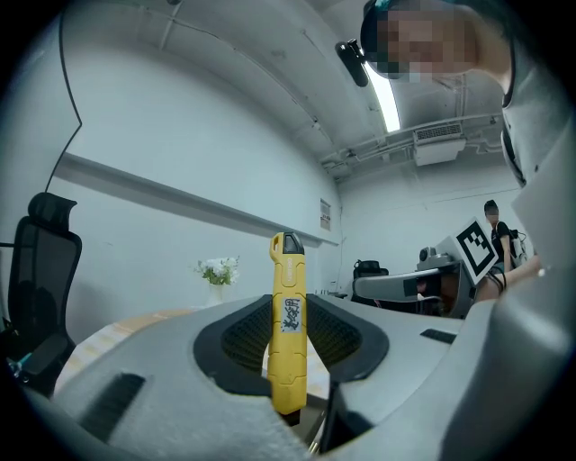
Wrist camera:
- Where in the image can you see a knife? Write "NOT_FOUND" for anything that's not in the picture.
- (288, 315)
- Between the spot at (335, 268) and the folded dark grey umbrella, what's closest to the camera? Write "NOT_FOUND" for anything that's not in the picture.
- NOT_FOUND
